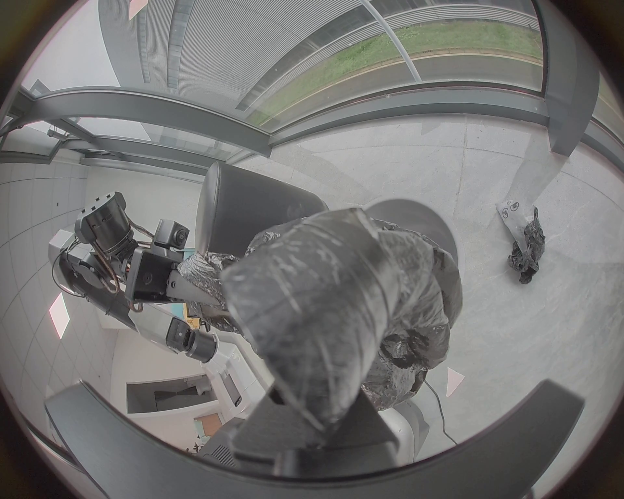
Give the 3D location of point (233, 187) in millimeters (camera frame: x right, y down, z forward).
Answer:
(-195, -154, 379)

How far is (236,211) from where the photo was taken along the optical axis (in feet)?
1.285

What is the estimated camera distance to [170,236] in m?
0.159

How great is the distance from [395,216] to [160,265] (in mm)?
366

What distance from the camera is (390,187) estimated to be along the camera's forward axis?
486 millimetres

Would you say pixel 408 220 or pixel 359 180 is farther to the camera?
pixel 359 180

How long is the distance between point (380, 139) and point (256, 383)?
2.644 ft

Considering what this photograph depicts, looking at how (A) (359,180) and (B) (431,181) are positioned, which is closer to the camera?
(B) (431,181)

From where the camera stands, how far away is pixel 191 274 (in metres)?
0.136

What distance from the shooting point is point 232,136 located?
35.23 inches

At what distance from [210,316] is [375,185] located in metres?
0.567

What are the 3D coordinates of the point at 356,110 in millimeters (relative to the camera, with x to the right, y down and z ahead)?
(171, -543, 530)

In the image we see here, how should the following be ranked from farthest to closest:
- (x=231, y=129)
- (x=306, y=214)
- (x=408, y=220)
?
(x=231, y=129) > (x=306, y=214) > (x=408, y=220)

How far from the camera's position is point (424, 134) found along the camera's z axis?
1.292 feet

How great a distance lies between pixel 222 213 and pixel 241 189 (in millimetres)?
79

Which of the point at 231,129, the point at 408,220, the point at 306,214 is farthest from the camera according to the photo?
the point at 231,129

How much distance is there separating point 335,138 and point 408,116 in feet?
1.072

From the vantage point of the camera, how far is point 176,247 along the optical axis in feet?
0.556

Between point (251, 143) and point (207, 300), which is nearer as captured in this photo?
point (207, 300)

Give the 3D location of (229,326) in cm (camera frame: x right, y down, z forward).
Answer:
(-9.2, 8.5, 16.7)

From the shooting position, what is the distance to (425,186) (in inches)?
15.93

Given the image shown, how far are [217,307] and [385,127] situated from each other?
27.37 inches

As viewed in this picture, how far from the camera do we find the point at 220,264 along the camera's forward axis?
0.450ft
